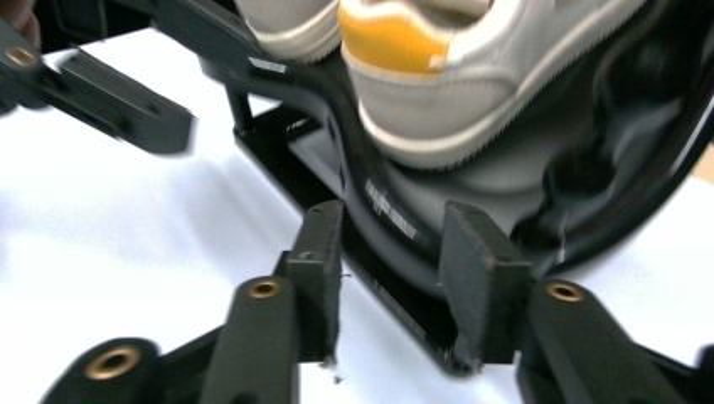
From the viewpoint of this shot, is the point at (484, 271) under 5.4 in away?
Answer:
Yes.
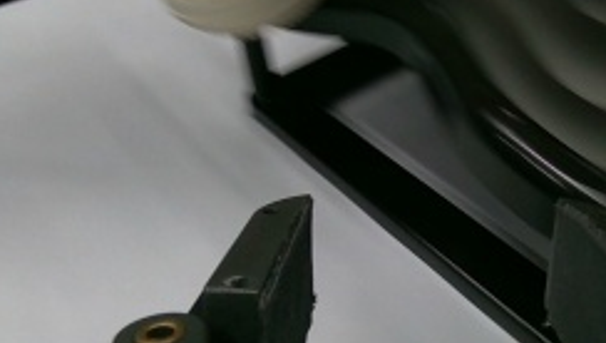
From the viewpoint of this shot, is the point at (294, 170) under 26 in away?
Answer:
Yes.
